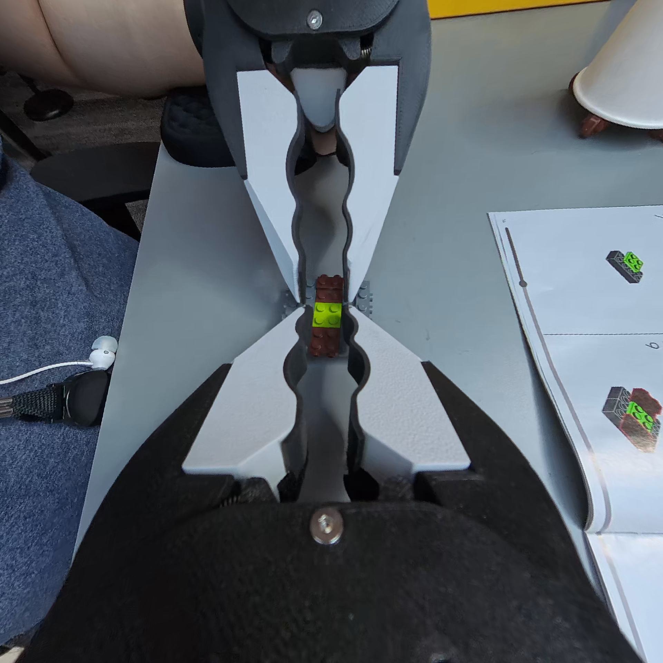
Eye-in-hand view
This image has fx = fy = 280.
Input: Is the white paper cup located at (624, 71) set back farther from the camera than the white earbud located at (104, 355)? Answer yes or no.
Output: yes
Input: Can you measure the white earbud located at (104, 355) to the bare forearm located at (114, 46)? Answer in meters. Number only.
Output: 0.256
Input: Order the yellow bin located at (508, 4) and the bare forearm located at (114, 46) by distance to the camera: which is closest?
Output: bare forearm
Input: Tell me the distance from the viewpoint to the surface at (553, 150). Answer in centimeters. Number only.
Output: 22.4
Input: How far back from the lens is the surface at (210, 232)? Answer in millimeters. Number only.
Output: 208
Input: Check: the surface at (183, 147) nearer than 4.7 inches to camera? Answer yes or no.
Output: no
